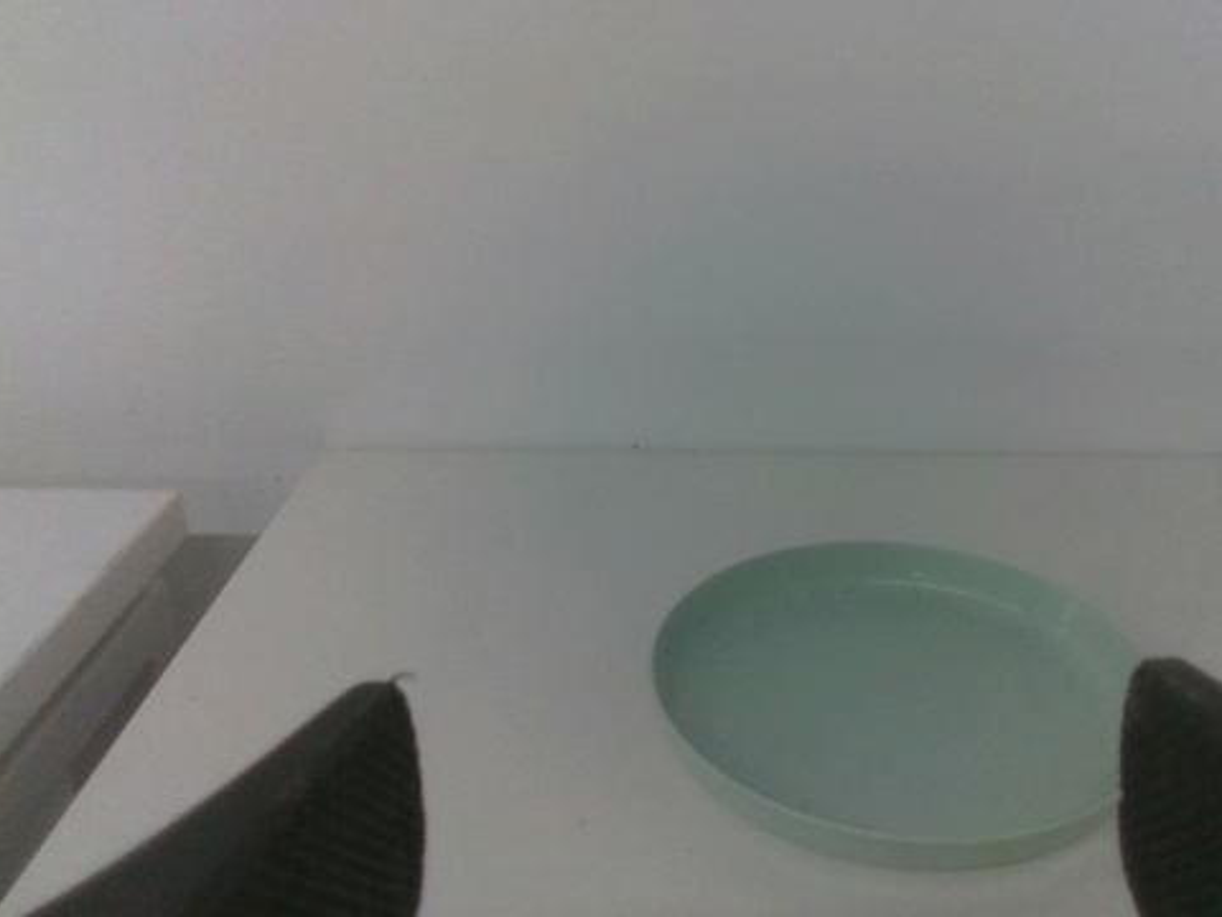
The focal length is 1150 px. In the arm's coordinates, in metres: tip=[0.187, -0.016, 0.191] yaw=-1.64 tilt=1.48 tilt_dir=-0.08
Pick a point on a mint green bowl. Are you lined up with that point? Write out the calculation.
Mint green bowl: pixel (889, 678)
Going straight down, the gripper lands: below the image
Offset right in the image ≈ 0.069 m
Offset up in the image ≈ 0.272 m
Image right, in the arm's axes = (cos(yaw), sin(yaw)) = (cos(-1.64), sin(-1.64)) = (-0.069, -0.998)
Image up, in the arm's axes = (-sin(yaw), cos(yaw)) = (0.998, -0.069)
Move = offset right × image right + offset up × image up = 0.069 × (-0.069, -0.998) + 0.272 × (0.998, -0.069) = (0.267, -0.088) m
Goal = tip + move = (0.187, -0.016) + (0.267, -0.088) = (0.454, -0.104) m
Length of the move = √(0.267² + (-0.088)²) = 0.281 m
Lined up (within 0.02 m)? 0.281 ≥ 0.02, so no
